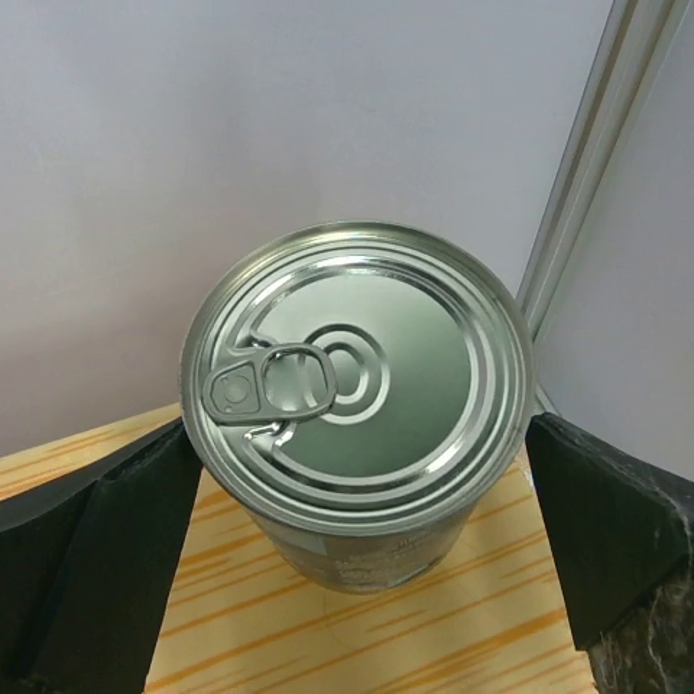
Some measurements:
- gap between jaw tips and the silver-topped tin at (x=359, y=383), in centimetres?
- About 3 cm
